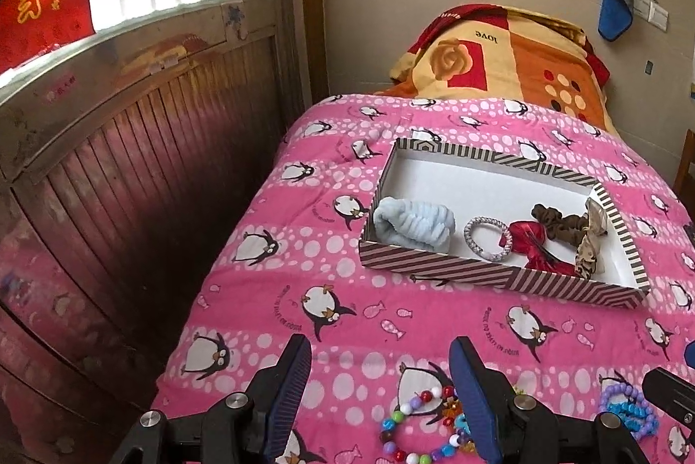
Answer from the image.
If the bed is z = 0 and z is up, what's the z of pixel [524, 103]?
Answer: 5.7 centimeters
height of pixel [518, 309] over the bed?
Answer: 0.0 centimeters
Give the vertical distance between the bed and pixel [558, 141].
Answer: 2.3 centimeters
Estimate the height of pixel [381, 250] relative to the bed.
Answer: 2.8 centimeters
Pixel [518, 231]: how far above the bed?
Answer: 1.6 centimeters
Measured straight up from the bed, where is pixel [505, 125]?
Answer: 2.3 centimeters
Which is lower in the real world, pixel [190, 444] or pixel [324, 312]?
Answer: pixel [324, 312]
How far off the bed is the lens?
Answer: 23.4 centimeters
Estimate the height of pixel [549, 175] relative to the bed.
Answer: 1.8 centimeters
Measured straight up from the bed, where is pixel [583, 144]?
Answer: 2.6 centimeters
